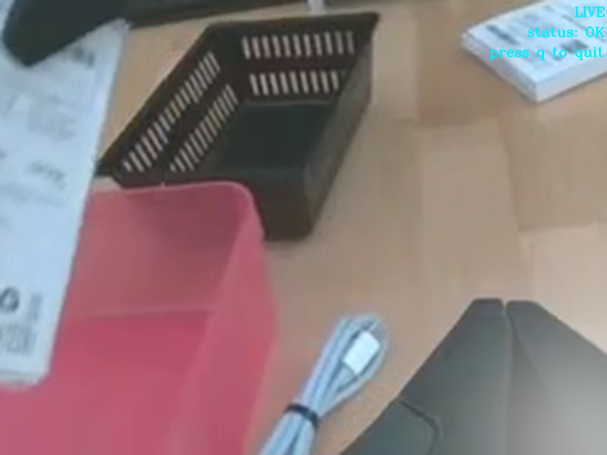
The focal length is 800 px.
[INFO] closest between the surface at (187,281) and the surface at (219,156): surface at (187,281)
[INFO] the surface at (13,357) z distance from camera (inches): 9
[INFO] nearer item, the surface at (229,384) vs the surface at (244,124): surface at (229,384)
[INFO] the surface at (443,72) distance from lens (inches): 20
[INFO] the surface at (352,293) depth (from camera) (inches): 15
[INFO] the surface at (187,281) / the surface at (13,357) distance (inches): 6
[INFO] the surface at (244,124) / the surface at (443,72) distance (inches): 5
